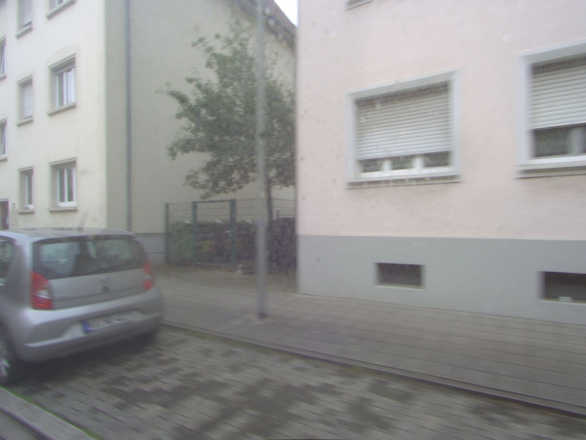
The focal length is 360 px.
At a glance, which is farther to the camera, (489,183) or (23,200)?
(23,200)

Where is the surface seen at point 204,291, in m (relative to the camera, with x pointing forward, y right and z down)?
(7.49, -1.82, 1.42)

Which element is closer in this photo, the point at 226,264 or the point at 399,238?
the point at 399,238

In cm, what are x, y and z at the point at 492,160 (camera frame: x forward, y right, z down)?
(518, 292, -83)

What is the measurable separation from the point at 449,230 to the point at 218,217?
9.94m

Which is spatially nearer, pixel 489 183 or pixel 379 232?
pixel 489 183

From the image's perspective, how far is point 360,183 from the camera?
6224 millimetres

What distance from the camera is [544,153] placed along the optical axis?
197 inches

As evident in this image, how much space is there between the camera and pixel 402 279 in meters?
6.00

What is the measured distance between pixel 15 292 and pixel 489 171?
5.91 metres

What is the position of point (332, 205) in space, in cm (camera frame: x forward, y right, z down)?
(661, 73, -26)

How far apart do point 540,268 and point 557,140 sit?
5.79 ft

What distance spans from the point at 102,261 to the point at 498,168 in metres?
5.47

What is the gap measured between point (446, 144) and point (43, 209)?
42.7 ft

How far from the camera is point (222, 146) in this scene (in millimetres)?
9650

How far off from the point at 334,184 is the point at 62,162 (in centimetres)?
983

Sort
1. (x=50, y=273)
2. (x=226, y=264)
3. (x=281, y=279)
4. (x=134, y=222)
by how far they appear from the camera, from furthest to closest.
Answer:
(x=226, y=264)
(x=134, y=222)
(x=281, y=279)
(x=50, y=273)

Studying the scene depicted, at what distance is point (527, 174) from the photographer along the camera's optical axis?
490 centimetres

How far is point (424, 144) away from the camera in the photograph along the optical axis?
19.3 feet

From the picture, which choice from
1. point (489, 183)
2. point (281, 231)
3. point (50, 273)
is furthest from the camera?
point (281, 231)

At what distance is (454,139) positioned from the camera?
18.0 feet

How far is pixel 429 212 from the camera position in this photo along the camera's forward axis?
5.65 m

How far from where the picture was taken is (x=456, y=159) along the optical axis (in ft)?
17.9
